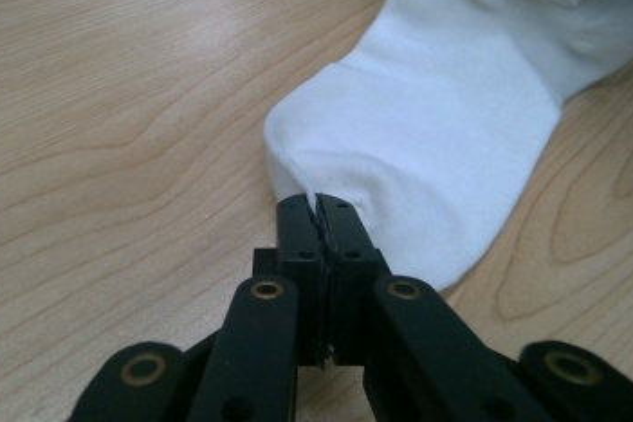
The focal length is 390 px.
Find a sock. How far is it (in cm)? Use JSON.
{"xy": [448, 125], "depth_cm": 13.0}
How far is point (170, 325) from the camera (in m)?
0.10
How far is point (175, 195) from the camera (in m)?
0.12
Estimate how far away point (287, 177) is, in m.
0.11
